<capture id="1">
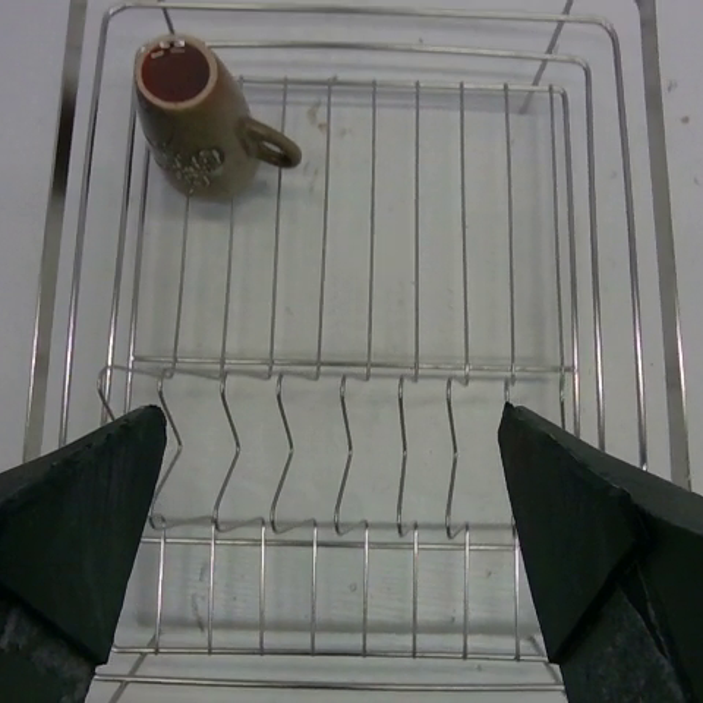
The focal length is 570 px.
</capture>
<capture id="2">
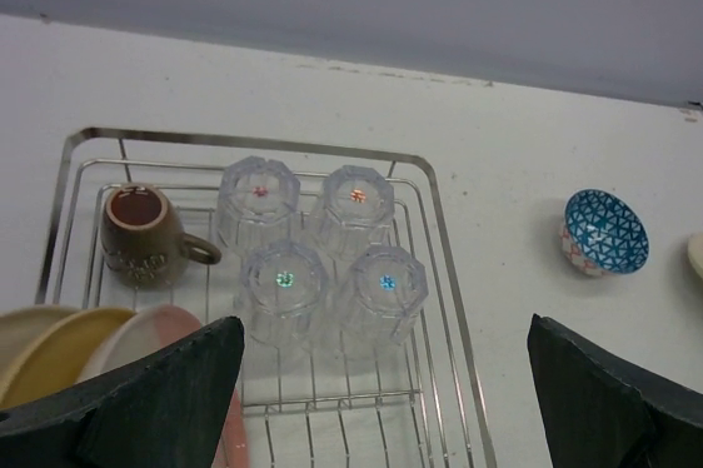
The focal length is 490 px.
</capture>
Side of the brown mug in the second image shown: left.
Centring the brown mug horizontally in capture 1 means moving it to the right.
